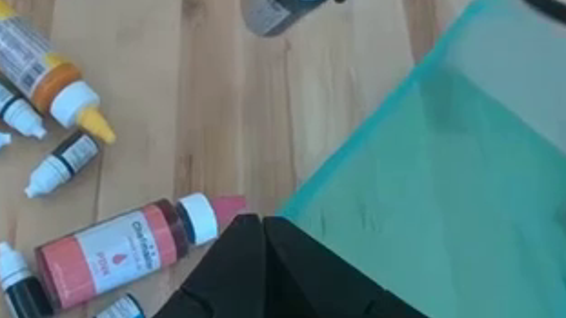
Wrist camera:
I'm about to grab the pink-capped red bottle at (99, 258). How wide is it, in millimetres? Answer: Approx. 33 mm.
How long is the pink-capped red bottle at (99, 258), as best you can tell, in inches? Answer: Approx. 4.8 in.
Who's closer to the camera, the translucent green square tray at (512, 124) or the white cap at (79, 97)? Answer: The white cap.
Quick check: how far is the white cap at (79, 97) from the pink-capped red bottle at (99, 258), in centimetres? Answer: Approx. 9.9 cm.
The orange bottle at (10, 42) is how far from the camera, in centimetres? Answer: Approx. 35.0 cm.
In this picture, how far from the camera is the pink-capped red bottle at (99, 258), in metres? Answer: Approx. 0.301 m.
